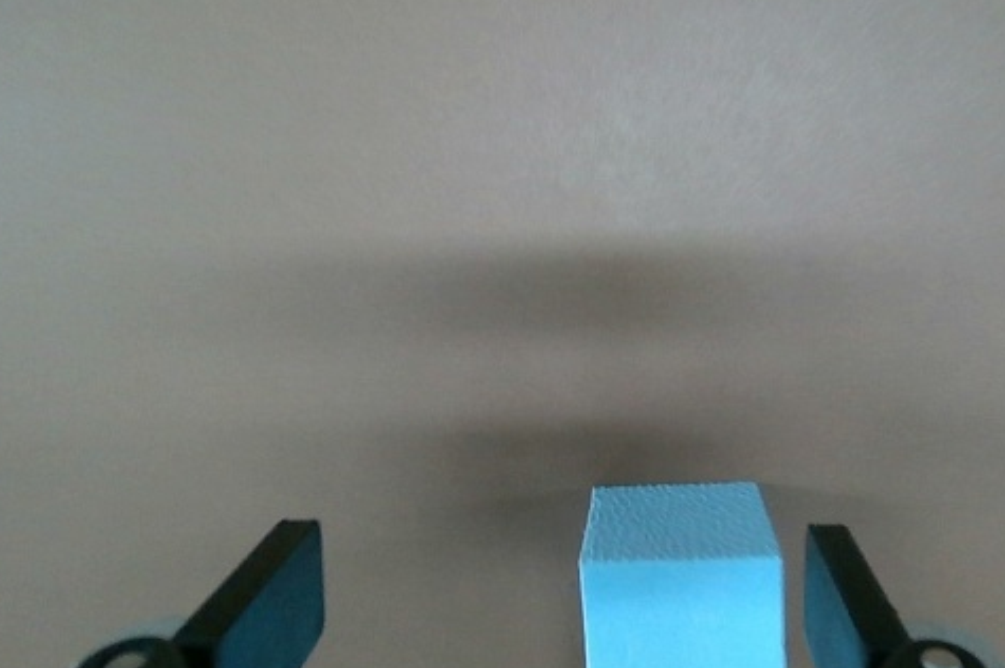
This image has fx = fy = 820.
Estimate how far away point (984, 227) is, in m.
0.287
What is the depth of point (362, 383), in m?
0.300
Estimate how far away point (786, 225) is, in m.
0.290
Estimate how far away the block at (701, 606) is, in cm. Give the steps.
Physical size ≈ 5.8 cm
Opposite edges: (583, 610), (784, 604)
Apparent size = √((784 − 583)² + (610 − 604)²) = 201 px
Depth = focal length × physical size / apparent size = 820 × 5.8 / 201 = 23.7 cm
